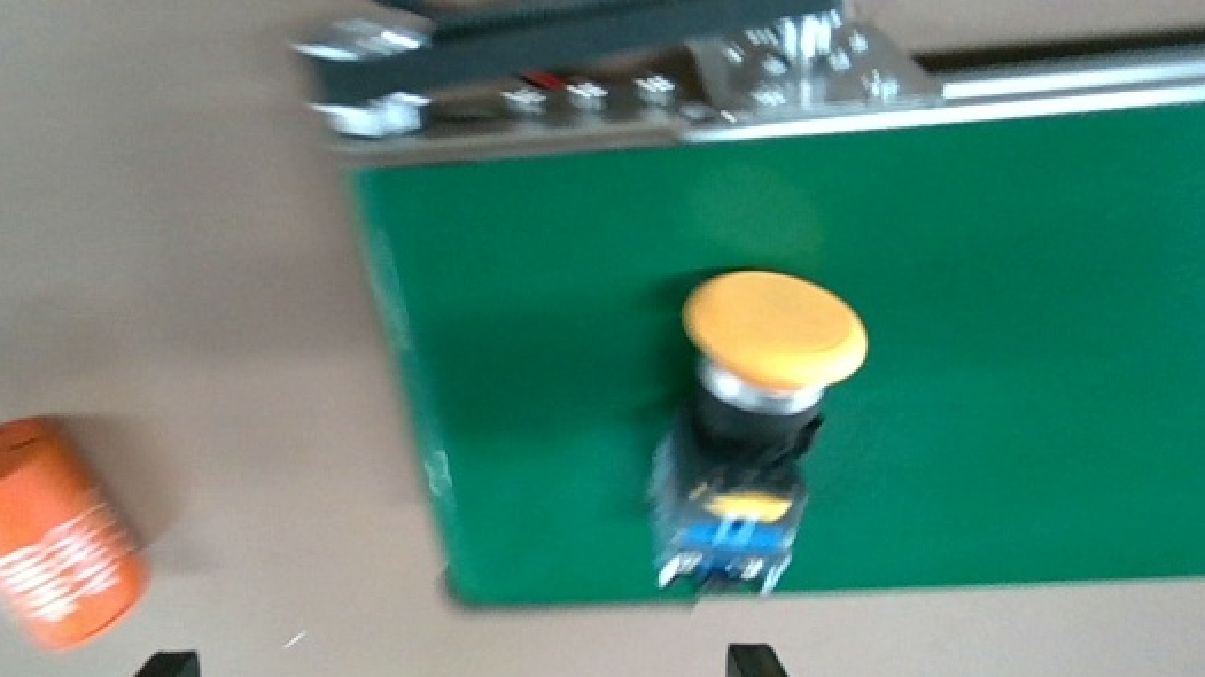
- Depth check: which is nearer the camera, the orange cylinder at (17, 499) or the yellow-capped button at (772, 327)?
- the yellow-capped button
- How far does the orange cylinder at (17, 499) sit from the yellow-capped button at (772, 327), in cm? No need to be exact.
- 27 cm
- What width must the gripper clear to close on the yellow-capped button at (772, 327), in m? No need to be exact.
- 0.03 m
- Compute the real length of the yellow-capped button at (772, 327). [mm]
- 40 mm
